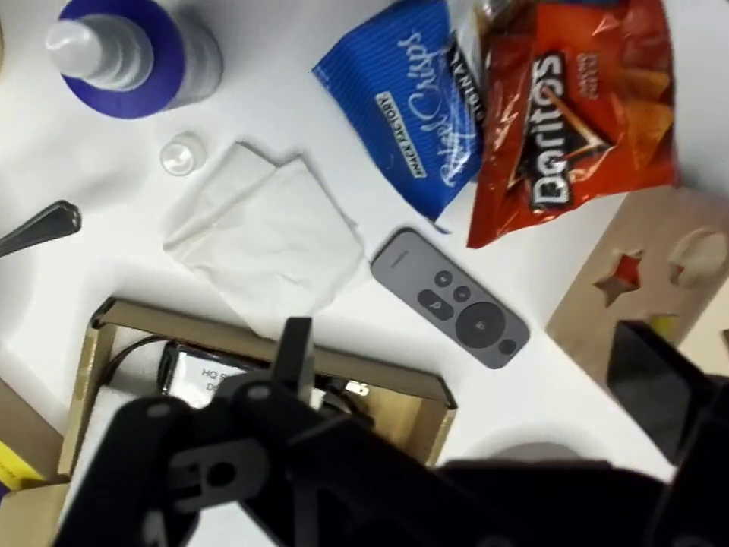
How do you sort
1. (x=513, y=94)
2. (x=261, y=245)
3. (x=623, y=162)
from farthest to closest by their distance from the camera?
(x=261, y=245) > (x=623, y=162) > (x=513, y=94)

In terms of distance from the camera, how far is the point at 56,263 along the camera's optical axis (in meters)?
0.390

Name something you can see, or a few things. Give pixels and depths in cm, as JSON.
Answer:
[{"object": "remote", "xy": [450, 296], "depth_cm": 42.4}, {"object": "white table", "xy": [93, 274], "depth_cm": 39.6}, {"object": "paper towel", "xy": [276, 235], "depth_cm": 39.8}]

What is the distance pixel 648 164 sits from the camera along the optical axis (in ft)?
1.062

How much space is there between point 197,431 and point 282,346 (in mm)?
32

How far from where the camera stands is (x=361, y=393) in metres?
0.438

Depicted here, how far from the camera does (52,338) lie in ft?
1.340

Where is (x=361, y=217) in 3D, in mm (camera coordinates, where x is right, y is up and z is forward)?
(-3, 40, 403)

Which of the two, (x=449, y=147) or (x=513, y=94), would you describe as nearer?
(x=513, y=94)

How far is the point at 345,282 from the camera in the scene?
0.417 meters

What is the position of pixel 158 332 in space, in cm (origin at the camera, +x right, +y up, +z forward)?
(-14.0, -4.0, 37.6)

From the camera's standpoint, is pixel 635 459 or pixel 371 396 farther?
pixel 635 459

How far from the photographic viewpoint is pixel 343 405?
434 mm

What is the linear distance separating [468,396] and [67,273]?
1.055 ft

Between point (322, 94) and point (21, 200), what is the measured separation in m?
0.215

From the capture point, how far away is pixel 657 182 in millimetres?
326

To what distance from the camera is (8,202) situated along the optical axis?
0.372 metres

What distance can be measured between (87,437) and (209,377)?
0.104 meters
